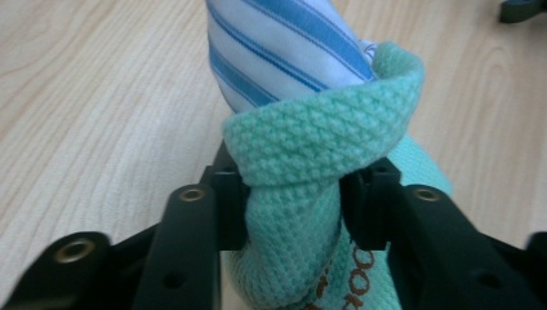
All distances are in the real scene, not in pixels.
how far is it point x=465, y=16 to point x=356, y=97 Answer: About 169mm.
How far does the camera sit from point x=75, y=69? Answer: That's 139mm.
What distance separates the green cloth at x=303, y=194 from the camera? Write "unknown" for anything that's not in the picture. Answer: Approximately 72mm.
